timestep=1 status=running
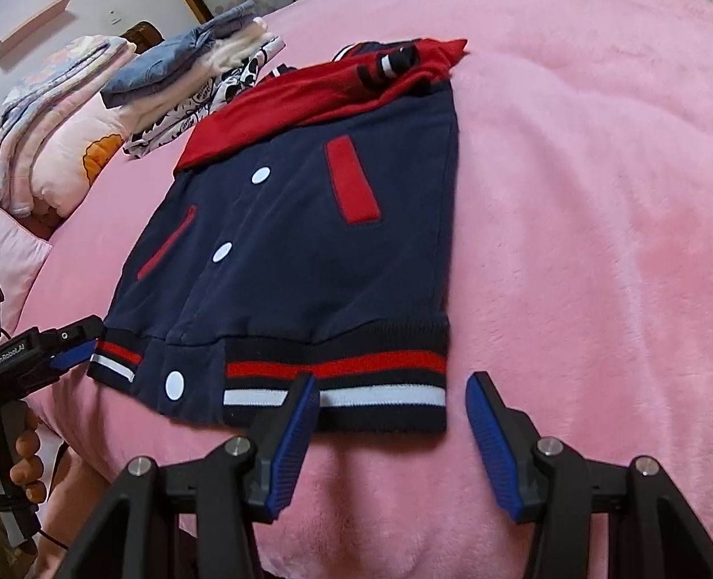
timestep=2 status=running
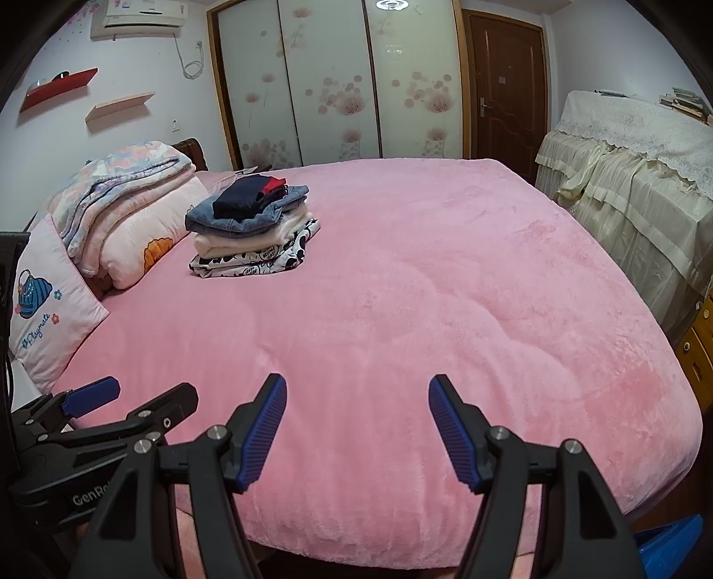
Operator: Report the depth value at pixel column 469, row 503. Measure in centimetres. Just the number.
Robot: 22.1
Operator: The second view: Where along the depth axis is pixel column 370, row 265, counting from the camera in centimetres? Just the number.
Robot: 57.5
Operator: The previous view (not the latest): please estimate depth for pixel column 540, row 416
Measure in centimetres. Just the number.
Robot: 10.5
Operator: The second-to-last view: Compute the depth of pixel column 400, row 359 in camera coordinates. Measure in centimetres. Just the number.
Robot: 12.6
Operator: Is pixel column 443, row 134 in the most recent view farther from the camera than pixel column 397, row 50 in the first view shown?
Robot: yes
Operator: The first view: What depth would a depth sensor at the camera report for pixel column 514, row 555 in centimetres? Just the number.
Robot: 8.5
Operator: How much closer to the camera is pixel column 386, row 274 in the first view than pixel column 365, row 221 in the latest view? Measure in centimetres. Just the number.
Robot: 60.8
